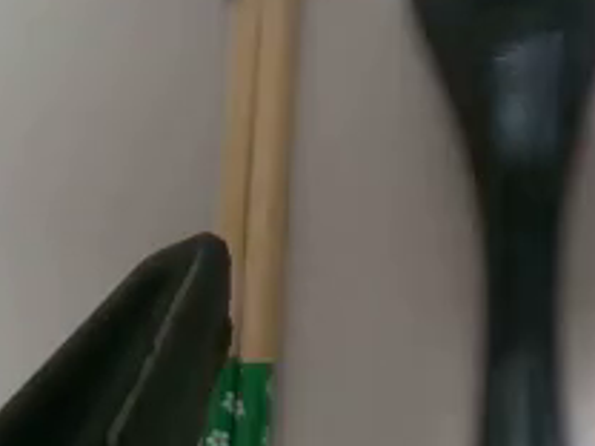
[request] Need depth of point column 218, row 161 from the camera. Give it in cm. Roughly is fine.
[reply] 21cm
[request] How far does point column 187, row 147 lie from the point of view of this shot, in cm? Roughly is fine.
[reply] 22cm
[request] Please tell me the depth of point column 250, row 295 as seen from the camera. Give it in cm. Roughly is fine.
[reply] 20cm
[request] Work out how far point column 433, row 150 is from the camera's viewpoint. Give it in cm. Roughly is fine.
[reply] 21cm
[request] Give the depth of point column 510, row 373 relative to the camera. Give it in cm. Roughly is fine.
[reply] 19cm
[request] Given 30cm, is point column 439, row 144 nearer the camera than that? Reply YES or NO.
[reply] YES
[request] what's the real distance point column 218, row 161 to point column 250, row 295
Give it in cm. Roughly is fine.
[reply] 3cm
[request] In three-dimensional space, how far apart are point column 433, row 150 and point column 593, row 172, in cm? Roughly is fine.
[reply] 4cm
